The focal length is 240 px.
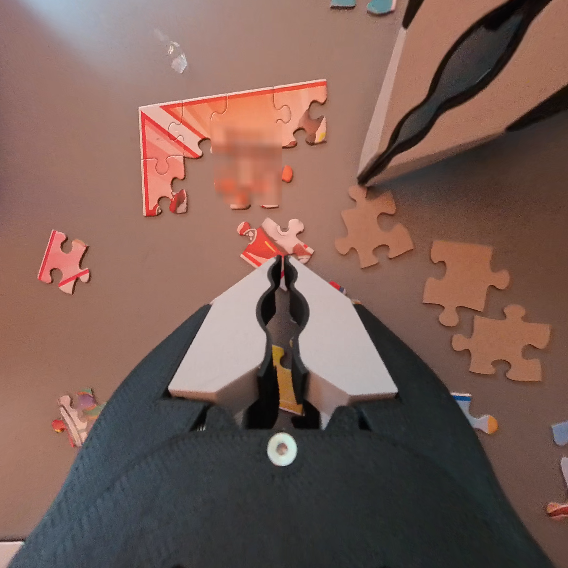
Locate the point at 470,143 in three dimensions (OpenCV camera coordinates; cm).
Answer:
(8.2, -6.2, 10.5)

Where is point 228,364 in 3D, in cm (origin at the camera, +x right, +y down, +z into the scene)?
(-1.7, 2.4, 7.1)

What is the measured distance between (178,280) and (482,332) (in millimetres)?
199

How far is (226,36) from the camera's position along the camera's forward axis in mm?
161

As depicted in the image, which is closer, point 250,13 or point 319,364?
point 319,364

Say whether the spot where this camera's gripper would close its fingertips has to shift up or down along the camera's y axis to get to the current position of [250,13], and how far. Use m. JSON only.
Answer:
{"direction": "up", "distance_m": 0.164}

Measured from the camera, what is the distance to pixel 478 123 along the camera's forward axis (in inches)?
3.87

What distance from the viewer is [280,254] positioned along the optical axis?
15.8 centimetres

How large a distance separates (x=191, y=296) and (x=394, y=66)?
166 millimetres

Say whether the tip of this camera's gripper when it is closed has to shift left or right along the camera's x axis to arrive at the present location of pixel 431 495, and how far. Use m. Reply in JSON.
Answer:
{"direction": "right", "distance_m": 0.026}

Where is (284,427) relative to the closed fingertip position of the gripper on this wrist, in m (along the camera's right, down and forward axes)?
(0.000, 0.113, 0.011)

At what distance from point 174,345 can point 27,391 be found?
0.710 ft

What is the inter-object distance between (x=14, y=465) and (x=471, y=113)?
1.256 feet

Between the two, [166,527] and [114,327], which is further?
[114,327]

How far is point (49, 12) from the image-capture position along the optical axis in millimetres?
179

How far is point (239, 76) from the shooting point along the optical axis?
6.31 inches

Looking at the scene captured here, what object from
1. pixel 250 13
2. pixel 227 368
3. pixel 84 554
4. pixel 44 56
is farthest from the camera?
pixel 44 56

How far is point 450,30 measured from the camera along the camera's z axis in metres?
0.09

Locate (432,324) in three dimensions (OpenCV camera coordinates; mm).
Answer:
(92, 25, 147)

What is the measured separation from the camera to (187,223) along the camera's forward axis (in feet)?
0.56

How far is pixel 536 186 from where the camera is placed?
0.14 m

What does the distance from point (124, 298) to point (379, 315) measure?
7.15 inches

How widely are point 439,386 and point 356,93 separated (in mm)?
170

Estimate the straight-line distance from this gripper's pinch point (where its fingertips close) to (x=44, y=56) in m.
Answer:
0.24

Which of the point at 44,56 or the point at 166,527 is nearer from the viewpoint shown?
the point at 166,527

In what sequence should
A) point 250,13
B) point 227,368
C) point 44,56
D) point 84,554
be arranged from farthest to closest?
point 44,56, point 250,13, point 227,368, point 84,554

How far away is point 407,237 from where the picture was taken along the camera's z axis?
0.483 feet
